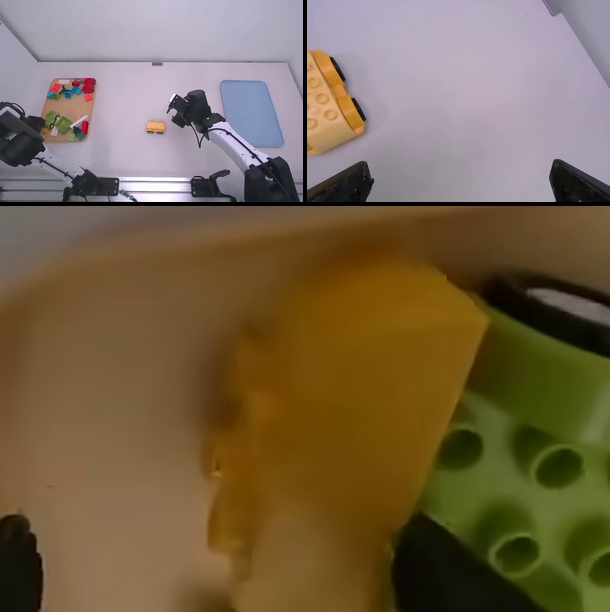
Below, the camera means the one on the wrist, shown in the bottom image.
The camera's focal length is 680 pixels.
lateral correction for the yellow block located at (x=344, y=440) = right
